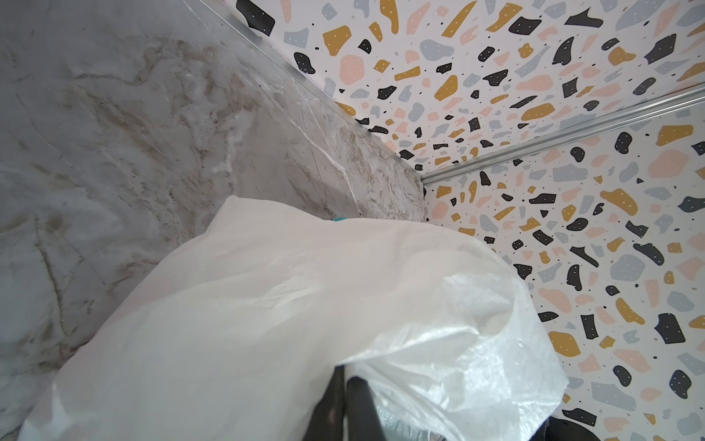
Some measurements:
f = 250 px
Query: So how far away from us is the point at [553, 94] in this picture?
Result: 0.540 m
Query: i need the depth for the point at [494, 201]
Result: 0.758 m
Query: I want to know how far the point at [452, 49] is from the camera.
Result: 0.440 m
